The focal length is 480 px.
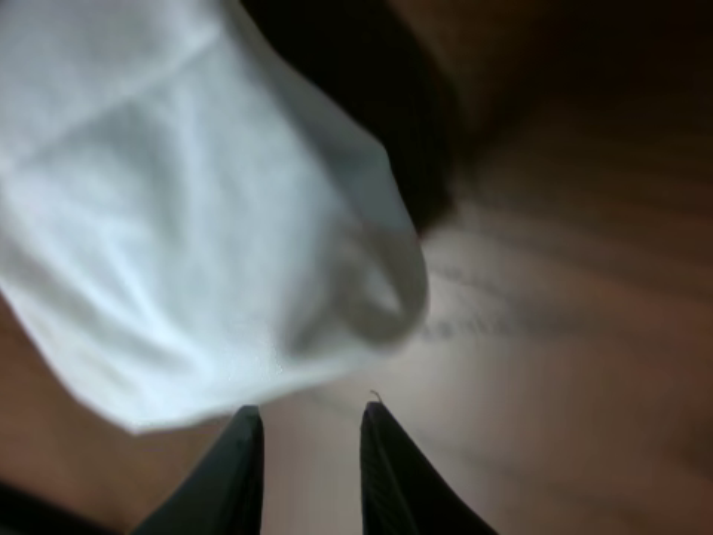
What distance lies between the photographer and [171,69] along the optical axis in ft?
0.41

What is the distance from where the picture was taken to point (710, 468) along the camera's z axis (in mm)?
146

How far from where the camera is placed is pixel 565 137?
116 mm

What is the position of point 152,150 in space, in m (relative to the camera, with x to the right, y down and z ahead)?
(-0.059, -0.033, 0.133)

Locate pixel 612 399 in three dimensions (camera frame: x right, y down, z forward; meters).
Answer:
(0.072, 0.037, 0.144)

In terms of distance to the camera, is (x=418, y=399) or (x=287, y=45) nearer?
(x=287, y=45)

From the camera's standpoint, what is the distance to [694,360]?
133mm

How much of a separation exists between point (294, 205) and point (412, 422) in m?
0.09

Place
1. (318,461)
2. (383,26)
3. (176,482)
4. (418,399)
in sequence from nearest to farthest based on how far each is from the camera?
1. (383,26)
2. (418,399)
3. (318,461)
4. (176,482)

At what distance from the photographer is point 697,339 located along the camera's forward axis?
130mm

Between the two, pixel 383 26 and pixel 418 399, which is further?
pixel 418 399

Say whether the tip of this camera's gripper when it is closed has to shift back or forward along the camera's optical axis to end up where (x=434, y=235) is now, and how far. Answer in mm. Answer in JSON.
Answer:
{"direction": "forward", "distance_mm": 40}

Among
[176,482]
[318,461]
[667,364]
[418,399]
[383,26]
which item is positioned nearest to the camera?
[383,26]

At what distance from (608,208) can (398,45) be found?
0.208 ft

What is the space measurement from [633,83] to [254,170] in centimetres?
9.1

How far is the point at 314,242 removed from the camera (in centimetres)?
13.5

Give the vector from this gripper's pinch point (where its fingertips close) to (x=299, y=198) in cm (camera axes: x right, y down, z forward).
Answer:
(-0.7, -5.3, 3.7)

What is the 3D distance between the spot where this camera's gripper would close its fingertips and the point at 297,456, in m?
0.10

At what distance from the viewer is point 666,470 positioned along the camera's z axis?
0.15m

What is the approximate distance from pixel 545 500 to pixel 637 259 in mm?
91

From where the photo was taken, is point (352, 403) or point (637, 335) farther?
point (352, 403)

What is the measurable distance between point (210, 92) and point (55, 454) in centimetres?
22.2

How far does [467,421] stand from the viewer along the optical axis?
16.0 cm

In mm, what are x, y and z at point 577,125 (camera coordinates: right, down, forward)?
(50, -32, 114)

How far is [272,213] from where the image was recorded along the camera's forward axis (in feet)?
0.44

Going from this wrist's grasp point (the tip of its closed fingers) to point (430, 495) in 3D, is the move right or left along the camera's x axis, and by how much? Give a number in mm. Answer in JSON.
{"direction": "right", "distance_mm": 19}

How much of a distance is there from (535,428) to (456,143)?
92 mm
